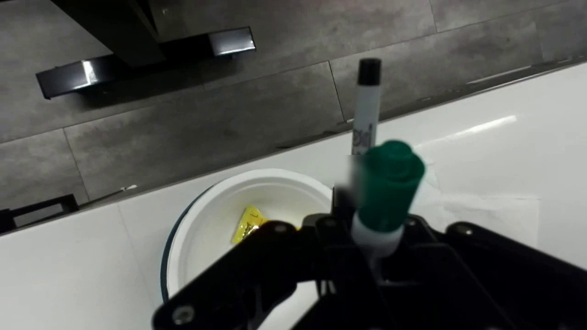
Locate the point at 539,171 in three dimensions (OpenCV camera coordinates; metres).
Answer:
(0.297, 0.005, 0.410)

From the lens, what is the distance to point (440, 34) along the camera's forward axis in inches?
52.13

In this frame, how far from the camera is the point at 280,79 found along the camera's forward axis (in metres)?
1.218

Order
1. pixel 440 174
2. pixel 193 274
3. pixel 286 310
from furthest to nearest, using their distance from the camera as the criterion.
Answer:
pixel 440 174 > pixel 193 274 > pixel 286 310

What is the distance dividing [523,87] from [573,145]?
3.95 inches

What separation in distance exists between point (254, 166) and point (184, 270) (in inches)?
4.67

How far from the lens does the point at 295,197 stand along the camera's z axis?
0.971 feet

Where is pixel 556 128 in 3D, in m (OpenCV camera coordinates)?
(0.318, -0.047, 0.411)

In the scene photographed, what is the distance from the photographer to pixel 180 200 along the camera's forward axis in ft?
1.103

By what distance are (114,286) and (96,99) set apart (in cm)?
98.1

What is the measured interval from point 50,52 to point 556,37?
75.63 inches

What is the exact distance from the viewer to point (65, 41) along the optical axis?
108.1cm

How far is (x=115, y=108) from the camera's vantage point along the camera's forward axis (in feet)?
3.693

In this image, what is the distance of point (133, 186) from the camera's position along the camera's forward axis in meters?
1.154

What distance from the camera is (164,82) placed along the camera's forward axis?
1.148 metres

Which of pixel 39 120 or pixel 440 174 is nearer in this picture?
pixel 440 174

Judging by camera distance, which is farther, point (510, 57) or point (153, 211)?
point (510, 57)

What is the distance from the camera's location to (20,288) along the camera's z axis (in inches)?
12.29

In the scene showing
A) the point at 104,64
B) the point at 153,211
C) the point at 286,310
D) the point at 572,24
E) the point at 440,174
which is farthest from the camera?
the point at 572,24

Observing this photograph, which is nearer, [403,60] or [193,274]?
[193,274]

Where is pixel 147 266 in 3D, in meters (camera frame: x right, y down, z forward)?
(-0.147, 0.100, 0.334)

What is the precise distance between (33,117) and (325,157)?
1.141m

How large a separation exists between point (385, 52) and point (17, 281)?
126.7 cm
